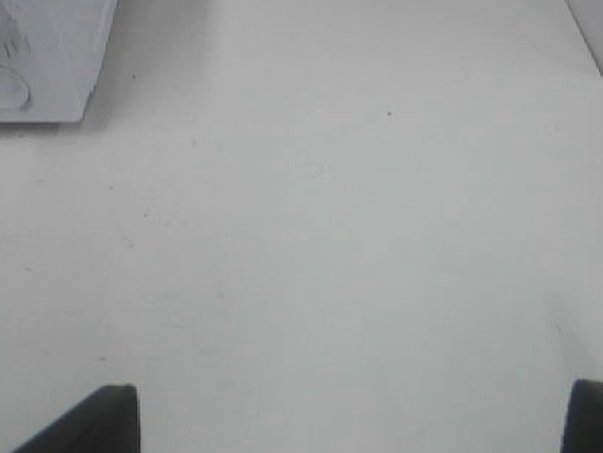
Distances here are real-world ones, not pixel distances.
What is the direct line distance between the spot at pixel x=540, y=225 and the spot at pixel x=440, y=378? The distance is about 143 mm.
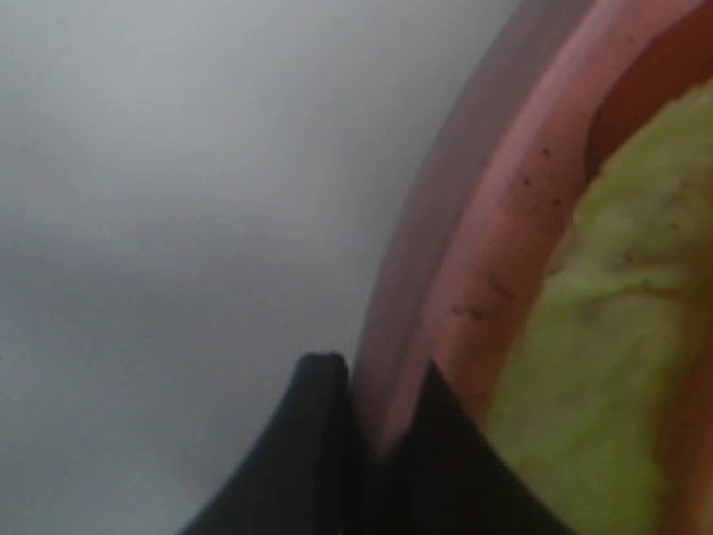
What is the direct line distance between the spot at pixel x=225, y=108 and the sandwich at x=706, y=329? The distance is about 123 mm.
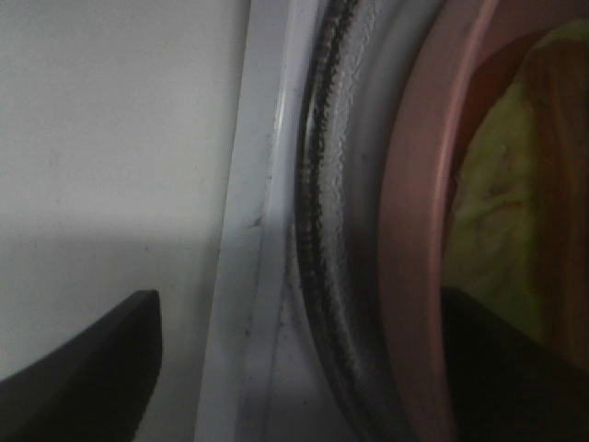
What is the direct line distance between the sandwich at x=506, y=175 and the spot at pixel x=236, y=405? The distance is about 99 mm.
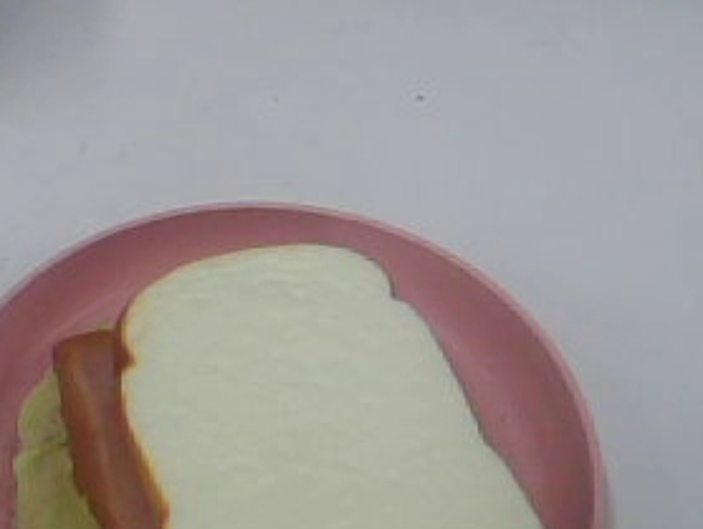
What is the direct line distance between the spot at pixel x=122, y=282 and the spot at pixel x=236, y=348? The distance is about 76 mm.
